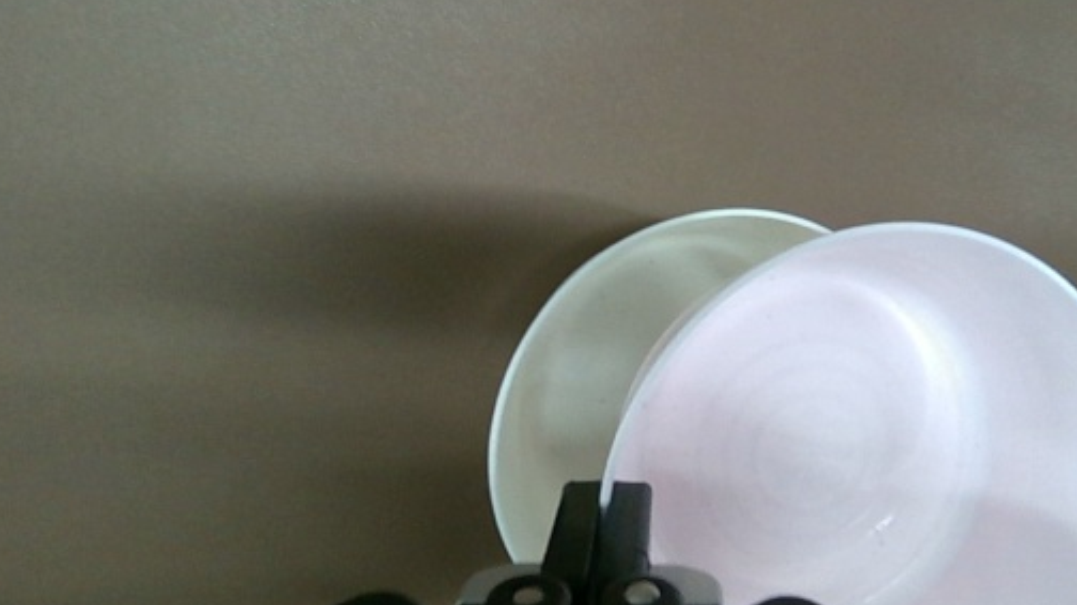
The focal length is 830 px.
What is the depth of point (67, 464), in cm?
20.5
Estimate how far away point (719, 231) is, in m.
0.241
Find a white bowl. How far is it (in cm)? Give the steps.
Position in the image: (575, 381)
Endpoints: (490, 489), (736, 210)
Apparent span = √((736 - 490)² + (489 - 210)²) = 372 px
True span ≈ 10.5 cm
Distance from the camera = focal length × true span / apparent span = 830 × 10.5 / 372 = 23.4 cm
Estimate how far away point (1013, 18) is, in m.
0.262
